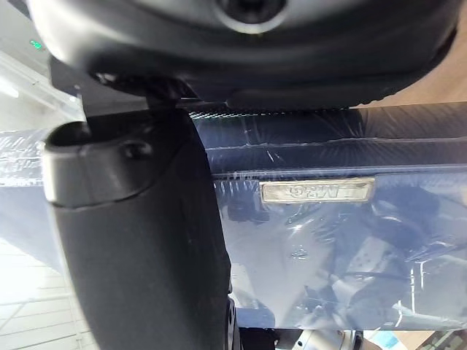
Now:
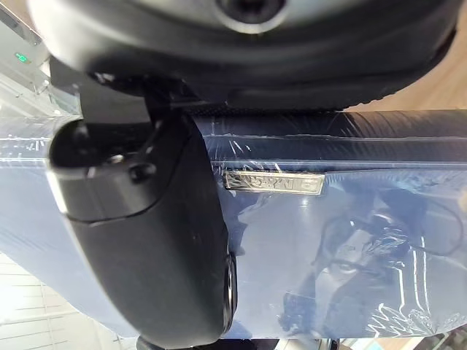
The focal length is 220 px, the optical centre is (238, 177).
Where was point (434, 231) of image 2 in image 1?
out of view
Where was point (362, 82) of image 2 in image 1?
on the gripper
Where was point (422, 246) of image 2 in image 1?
out of view
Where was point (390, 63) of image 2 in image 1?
on the gripper
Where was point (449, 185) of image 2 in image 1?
out of view
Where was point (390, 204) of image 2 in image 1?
out of view
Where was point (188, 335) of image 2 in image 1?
out of view
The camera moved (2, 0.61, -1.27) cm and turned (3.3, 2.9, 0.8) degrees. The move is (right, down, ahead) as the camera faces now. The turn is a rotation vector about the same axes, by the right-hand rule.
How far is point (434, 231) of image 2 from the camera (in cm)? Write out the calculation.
Match in image 1: out of view, so can't triangulate
Depth ≈ 9.7 cm
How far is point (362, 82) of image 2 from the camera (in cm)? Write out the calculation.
Match in image 1: it moves with the camera, so can't triangulate
Depth ≈ 5.4 cm
